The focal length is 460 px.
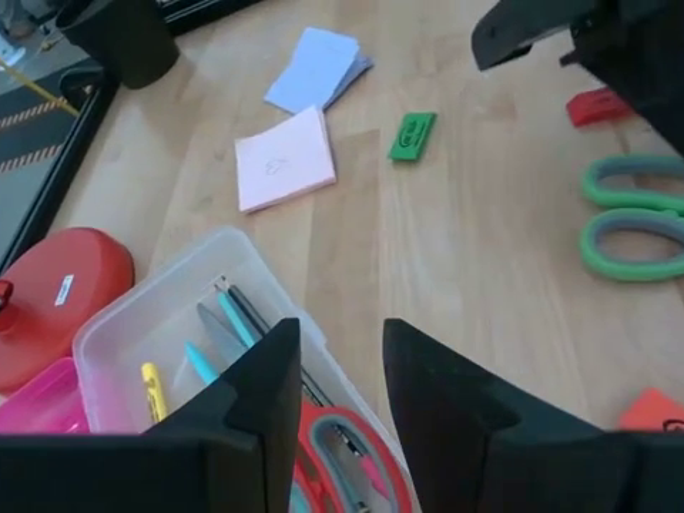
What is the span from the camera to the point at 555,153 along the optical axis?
0.931 feet

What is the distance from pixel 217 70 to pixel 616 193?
0.412 meters

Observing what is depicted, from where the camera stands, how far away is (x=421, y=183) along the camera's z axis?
30.7 cm

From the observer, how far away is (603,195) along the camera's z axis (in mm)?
245

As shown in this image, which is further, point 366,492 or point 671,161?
point 671,161

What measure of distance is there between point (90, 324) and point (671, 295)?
1.021 ft

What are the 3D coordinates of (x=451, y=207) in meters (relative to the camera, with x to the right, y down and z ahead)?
(0.065, -0.030, 0.288)

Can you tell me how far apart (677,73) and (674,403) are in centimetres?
13.5

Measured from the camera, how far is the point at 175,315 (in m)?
0.309

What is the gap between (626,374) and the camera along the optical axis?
20.7 cm

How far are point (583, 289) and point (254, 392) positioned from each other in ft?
0.688

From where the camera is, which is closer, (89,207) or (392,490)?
(392,490)

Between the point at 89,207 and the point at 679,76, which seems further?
the point at 89,207

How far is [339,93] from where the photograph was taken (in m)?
0.386

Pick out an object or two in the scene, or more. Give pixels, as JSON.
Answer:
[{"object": "clear box", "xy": [150, 321]}]

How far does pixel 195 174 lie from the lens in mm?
404

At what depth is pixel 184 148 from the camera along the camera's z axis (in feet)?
1.426

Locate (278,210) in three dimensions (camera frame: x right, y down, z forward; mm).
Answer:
(-48, -34, 340)
